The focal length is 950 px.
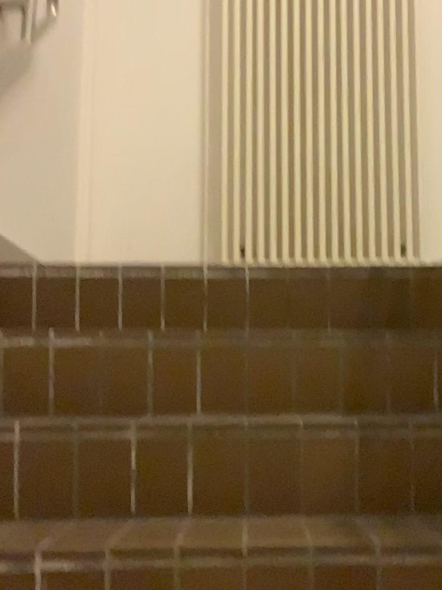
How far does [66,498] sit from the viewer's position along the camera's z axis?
1.74 meters

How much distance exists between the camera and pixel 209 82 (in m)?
3.62

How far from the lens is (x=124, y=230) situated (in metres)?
3.60

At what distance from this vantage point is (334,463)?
177 cm

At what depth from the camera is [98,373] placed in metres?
2.08

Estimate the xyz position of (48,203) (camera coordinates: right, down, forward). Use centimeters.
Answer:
(-56, -30, 314)

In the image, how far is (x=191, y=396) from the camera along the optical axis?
2.05 m

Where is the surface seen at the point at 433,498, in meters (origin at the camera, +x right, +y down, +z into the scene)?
(0.39, 0.38, 1.75)

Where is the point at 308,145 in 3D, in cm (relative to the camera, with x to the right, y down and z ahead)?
(33, -56, 351)

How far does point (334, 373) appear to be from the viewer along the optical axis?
2.06m

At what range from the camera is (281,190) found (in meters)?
3.52

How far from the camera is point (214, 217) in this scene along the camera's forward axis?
356cm

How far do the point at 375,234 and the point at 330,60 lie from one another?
69cm
